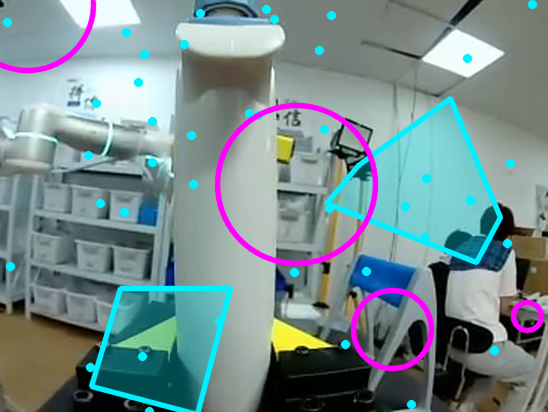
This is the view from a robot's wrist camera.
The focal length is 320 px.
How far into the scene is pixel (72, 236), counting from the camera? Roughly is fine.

228 cm.

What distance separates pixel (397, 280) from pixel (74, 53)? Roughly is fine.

355 cm.

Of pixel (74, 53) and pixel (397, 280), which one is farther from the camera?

Pixel (74, 53).

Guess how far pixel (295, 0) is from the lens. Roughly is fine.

195 cm.

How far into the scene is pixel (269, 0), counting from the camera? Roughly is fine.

196 cm.

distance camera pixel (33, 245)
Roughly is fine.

201 cm.

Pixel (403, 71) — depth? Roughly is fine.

273 cm.

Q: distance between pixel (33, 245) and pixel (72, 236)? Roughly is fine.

37 cm.

